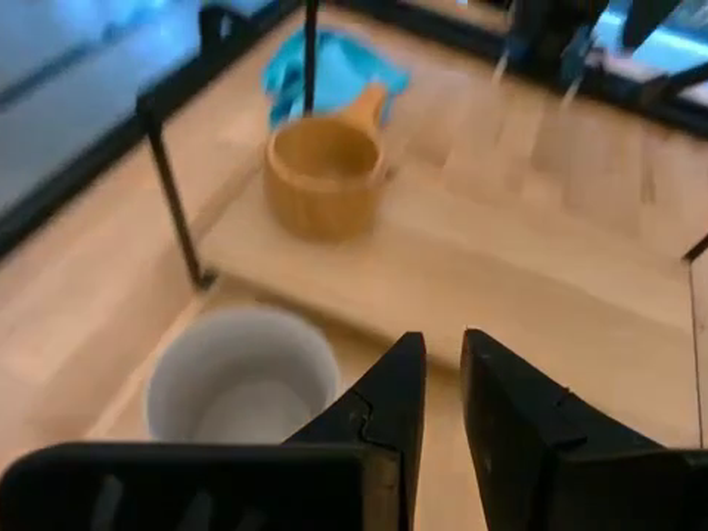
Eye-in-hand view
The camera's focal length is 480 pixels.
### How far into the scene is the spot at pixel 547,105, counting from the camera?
Approx. 64.7 cm

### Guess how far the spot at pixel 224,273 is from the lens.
Approx. 38.0 cm

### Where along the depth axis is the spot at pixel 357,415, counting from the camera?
Approx. 6.6 cm

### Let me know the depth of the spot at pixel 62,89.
Approx. 183.4 cm

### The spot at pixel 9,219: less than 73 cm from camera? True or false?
True

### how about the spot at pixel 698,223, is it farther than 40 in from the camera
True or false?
False

